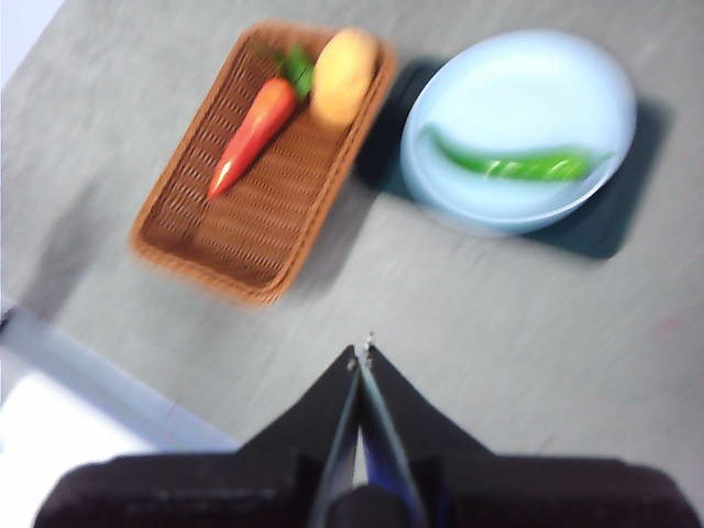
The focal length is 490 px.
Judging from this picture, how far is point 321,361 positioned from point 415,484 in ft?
1.339

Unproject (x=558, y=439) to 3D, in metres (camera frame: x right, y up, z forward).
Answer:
(0.156, -0.141, 0.395)

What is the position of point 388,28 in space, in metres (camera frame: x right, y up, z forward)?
(0.033, 0.277, 0.587)

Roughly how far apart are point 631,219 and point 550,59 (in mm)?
178

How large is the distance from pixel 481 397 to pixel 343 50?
1.110ft

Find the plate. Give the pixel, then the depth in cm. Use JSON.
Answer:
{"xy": [517, 83], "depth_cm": 50.1}

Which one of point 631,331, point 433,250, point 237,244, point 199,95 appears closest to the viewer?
point 631,331

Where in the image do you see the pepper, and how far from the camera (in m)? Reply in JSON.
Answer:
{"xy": [517, 165], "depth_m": 0.448}

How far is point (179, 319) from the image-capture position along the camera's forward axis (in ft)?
1.735

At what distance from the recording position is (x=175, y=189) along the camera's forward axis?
498mm

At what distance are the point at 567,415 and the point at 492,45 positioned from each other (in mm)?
356

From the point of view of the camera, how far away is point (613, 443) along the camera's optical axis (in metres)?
0.384

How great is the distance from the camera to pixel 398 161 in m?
0.519

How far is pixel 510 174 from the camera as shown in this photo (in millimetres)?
454

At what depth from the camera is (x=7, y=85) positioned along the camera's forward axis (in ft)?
2.477

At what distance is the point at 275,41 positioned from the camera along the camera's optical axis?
1.792ft

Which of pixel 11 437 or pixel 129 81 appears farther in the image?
pixel 129 81

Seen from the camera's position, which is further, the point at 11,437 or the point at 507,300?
the point at 11,437

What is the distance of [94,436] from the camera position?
507 mm
